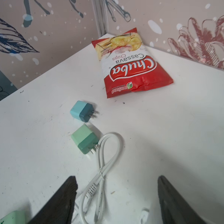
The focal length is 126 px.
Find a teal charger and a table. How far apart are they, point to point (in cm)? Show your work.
Teal charger: pixel (82, 111), depth ≈ 30.0 cm
Table: pixel (209, 126), depth ≈ 27.1 cm
Gap across the image ≈ 28.5 cm
Depth gap = 30.0 - 27.1 = 2.9 cm
Distance = sqrt(gap across the image^2 + depth gap^2) = sqrt(28.5^2 + 2.9^2) = 28.6 cm
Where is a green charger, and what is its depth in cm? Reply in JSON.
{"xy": [84, 141], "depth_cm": 25.5}
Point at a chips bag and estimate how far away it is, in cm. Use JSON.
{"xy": [132, 64], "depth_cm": 35.8}
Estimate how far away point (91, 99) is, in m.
0.357
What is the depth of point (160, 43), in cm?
49.1
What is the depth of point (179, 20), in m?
0.404
